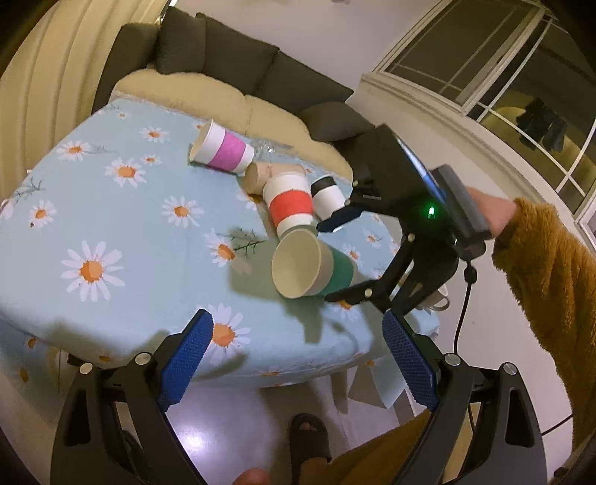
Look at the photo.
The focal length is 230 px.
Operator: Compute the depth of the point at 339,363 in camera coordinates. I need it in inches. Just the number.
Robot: 11.5
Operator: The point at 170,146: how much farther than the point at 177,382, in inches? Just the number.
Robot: 9.6
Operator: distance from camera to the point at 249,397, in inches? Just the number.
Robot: 20.2
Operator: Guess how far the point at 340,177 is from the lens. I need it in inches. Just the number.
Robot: 40.6
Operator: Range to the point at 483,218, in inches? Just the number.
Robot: 5.6
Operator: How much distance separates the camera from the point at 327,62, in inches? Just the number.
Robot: 44.9
